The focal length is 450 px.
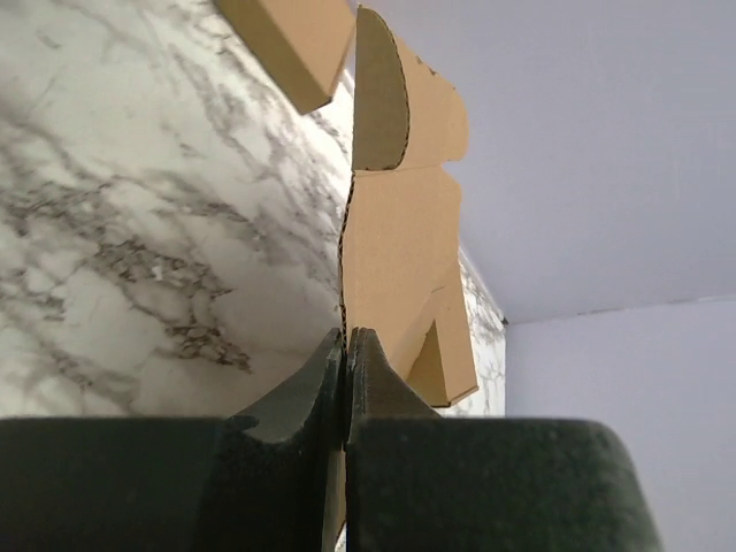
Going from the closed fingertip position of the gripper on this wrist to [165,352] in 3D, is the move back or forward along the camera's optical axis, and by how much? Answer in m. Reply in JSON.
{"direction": "forward", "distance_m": 0.104}

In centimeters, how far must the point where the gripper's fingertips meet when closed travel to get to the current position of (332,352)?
3.2

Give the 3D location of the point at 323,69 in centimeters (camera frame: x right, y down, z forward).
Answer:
(-4.2, -18.4, 38.9)

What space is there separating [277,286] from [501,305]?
0.602 m

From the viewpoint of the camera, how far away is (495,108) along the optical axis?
0.519 meters

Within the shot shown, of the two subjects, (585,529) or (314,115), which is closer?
(585,529)

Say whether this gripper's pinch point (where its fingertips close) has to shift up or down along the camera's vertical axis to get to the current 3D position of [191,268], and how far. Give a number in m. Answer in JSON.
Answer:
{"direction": "up", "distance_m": 0.027}

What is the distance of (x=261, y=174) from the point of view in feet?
1.138

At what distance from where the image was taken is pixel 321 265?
39.4cm

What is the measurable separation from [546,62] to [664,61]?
0.113m

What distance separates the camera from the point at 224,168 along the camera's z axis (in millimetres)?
315

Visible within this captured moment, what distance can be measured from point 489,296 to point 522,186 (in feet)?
0.859

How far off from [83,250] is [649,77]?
532 millimetres

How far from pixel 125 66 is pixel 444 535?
1.022 ft

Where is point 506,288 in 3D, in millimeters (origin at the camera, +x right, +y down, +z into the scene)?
(240, 11, 804)

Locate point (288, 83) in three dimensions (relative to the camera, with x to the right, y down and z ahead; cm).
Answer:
(-7.1, -16.8, 37.9)

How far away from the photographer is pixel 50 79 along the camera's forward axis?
0.224 meters

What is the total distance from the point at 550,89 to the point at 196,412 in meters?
0.472

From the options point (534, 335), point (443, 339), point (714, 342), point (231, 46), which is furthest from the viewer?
point (534, 335)

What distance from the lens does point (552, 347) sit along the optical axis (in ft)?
2.749

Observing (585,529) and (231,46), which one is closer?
(585,529)

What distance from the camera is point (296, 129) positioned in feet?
1.296

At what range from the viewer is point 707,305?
29.05 inches

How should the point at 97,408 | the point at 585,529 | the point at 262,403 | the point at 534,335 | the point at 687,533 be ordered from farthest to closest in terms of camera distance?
the point at 534,335, the point at 687,533, the point at 97,408, the point at 262,403, the point at 585,529

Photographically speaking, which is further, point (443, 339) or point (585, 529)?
point (443, 339)

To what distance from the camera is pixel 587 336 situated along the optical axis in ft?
2.679

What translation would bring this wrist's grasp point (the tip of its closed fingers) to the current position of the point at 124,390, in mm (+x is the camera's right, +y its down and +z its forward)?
(-120, 37, 81)
